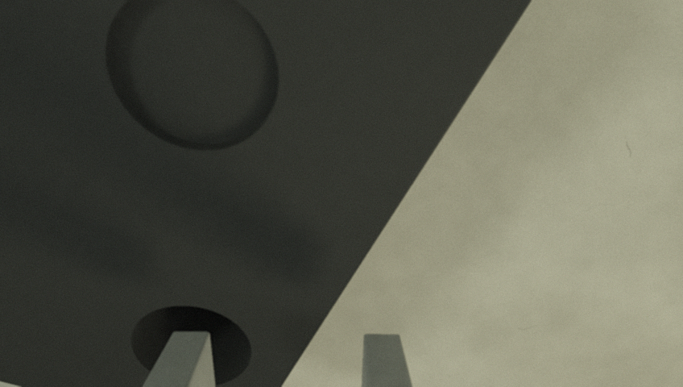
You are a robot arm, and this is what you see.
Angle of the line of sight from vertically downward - 31°
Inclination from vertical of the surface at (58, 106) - 90°
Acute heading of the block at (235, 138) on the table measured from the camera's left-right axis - 64°
